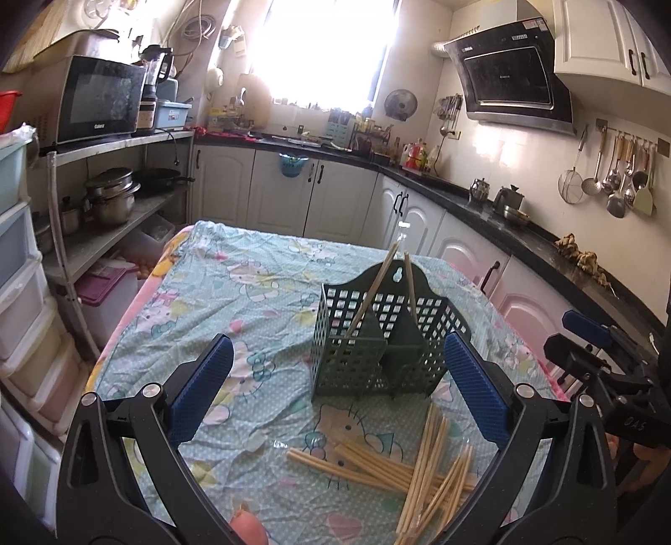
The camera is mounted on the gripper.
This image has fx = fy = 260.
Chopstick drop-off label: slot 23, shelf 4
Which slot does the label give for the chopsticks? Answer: The label gives slot 23.
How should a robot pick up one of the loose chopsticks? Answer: Grip it gently around the middle
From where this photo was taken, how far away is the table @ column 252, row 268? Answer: 489 millimeters.
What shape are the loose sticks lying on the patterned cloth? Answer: They are long, thin and straight.
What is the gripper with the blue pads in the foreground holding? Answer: Nothing, its jaws are open
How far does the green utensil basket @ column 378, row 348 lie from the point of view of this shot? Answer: 252 millimeters.
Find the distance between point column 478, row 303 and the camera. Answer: 573 millimeters.
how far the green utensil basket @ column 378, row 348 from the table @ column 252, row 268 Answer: 323 millimeters.
